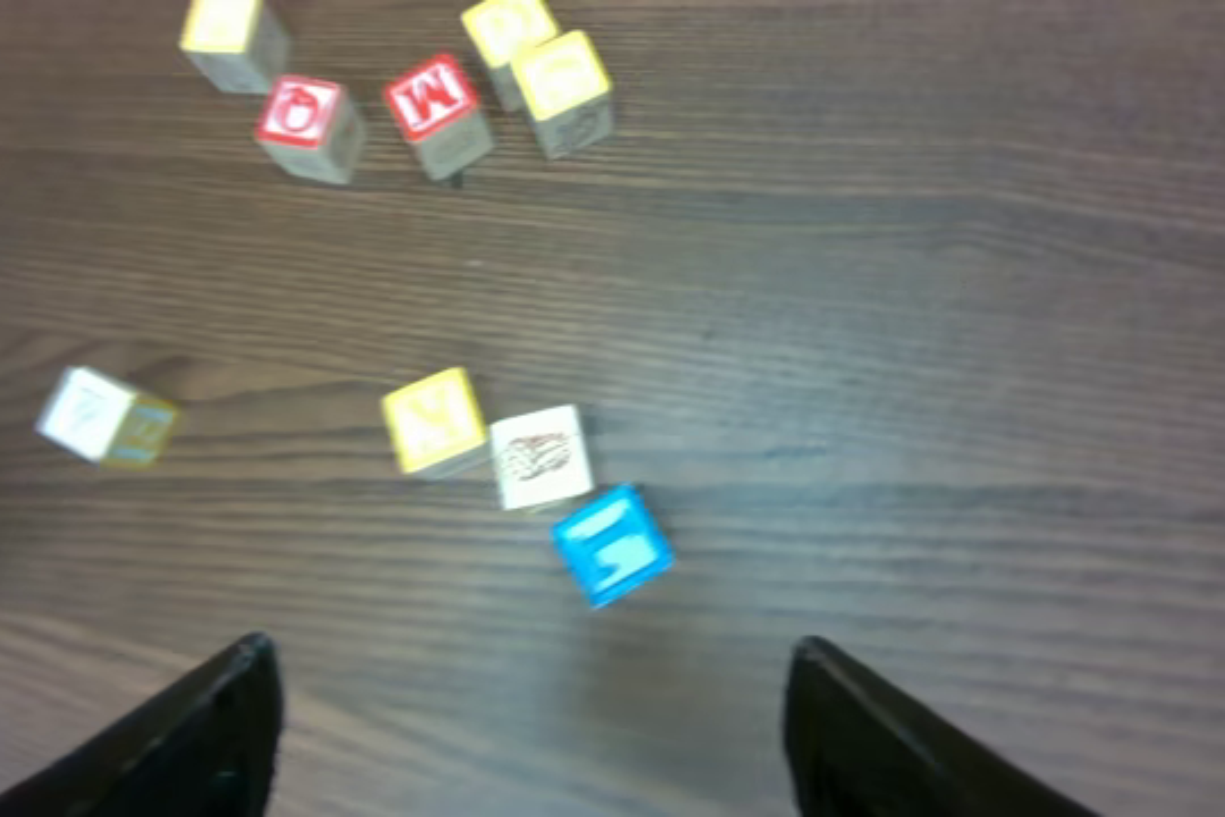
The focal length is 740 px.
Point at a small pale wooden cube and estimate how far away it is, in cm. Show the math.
Pixel: (105, 420)
Edge pixels: (89, 460), (124, 384)
Span in the image = √((124 - 89)² + (460 - 384)²) = 84 px
True span ≈ 3.2 cm
Depth = focal length · true span / span in the image = 740 · 3.2 / 84 = 28.2 cm
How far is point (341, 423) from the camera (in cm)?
29.5
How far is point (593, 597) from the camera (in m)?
0.235
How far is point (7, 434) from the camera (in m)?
0.323
